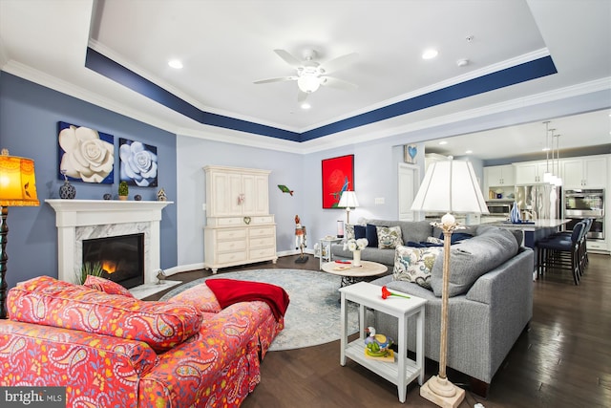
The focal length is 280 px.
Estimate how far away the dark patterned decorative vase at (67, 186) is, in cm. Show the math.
Endpoints: (65, 169), (65, 199)
Actual size ≈ 33.4 cm
Size in pixels = 199 − 169 = 30 px
Depth = focal length × actual size ÷ size in pixels = 280 × 33.4 ÷ 30 = 311.7 cm
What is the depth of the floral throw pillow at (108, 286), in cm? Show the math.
Endpoints: (84, 280), (133, 296)
Actual size ≈ 28.4 cm
Size in pixels = √((133 − 84)² + (296 − 280)²) = 52 px
Depth = focal length × actual size ÷ size in pixels = 280 × 28.4 ÷ 52 = 152.9 cm
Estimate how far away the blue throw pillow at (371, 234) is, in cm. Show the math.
Endpoints: (371, 224), (372, 247)
Actual size ≈ 37.6 cm
Size in pixels = √((372 − 371)² + (247 − 224)²) = 23 px
Depth = focal length × actual size ÷ size in pixels = 280 × 37.6 ÷ 23 = 457.7 cm
